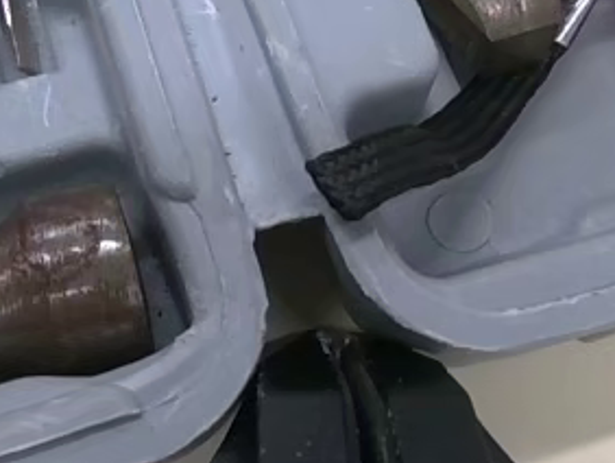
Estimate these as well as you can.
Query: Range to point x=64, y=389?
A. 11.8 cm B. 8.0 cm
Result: B
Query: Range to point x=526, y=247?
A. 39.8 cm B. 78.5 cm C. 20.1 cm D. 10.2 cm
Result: D
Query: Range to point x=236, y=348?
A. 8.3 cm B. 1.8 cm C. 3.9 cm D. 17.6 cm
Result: A
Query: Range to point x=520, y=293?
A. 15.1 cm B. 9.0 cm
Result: B
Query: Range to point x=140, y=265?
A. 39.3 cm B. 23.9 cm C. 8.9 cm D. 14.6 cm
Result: C
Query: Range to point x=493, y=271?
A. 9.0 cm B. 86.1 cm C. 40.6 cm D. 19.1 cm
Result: A
